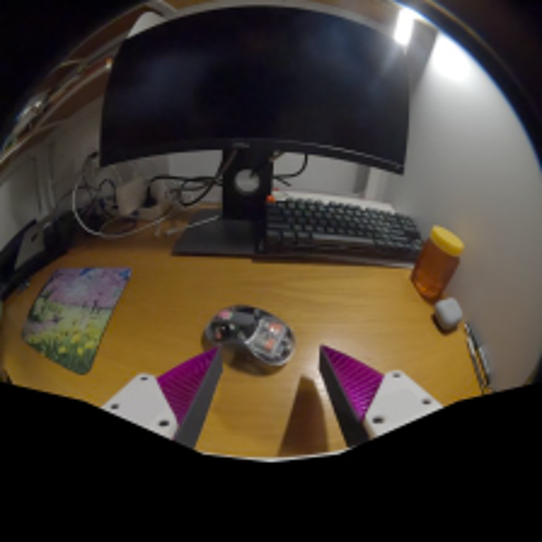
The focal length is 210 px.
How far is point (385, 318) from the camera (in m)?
0.27
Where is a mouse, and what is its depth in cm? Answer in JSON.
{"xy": [264, 335], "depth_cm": 20.8}
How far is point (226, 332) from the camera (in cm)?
21.1
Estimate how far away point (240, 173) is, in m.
0.41
